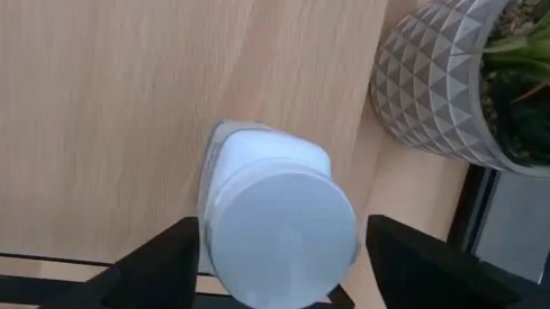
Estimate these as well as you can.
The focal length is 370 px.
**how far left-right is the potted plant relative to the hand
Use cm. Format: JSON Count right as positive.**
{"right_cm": 13}

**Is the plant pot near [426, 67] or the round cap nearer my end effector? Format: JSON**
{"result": "round cap"}

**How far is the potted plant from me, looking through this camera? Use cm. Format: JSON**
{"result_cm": 21}

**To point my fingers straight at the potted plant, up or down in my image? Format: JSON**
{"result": "up"}

